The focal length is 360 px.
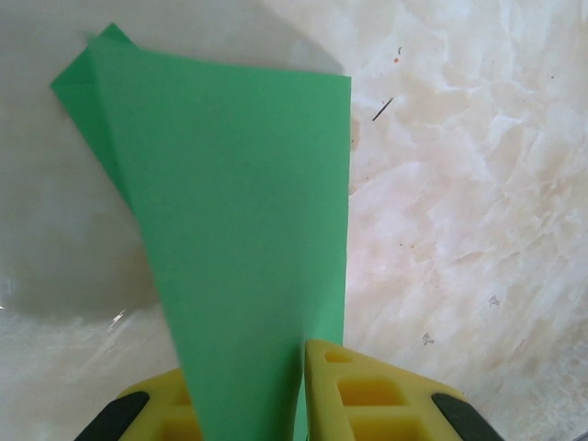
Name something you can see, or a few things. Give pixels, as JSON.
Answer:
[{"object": "paper plane", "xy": [239, 185]}]

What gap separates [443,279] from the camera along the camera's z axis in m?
0.17

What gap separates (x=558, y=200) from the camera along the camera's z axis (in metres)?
0.20

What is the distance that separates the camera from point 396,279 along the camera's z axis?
0.15 metres

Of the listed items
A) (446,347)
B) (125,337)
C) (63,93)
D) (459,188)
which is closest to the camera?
(63,93)

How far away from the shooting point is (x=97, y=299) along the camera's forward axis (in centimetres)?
9.5

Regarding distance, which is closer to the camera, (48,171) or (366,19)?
(48,171)

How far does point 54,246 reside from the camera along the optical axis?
0.09 metres

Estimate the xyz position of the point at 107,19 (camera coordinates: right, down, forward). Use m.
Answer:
(-0.037, -0.042, 0.074)

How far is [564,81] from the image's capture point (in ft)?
0.54

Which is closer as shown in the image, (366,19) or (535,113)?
(366,19)

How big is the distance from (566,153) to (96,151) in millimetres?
217

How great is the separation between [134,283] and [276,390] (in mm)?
48

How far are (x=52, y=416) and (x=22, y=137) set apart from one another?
0.08m

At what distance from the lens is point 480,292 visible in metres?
0.20

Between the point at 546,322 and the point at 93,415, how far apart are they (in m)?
0.29

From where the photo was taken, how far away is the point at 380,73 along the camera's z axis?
113 millimetres

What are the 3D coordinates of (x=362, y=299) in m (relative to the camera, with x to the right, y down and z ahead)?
(0.030, 0.031, 0.148)
